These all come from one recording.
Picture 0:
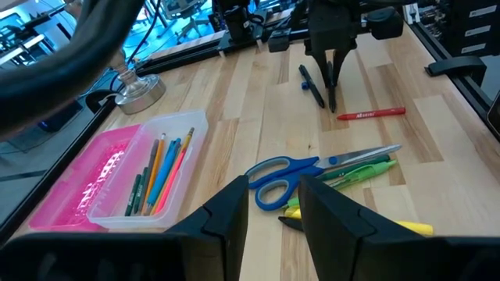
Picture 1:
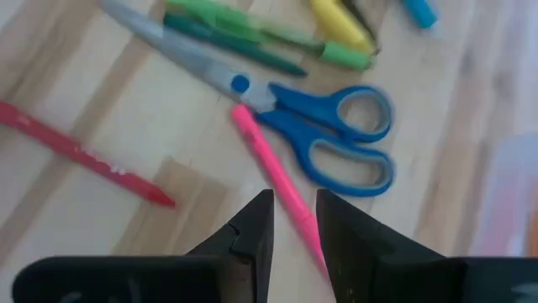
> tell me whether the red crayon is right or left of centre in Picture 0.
right
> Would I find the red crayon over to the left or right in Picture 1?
left
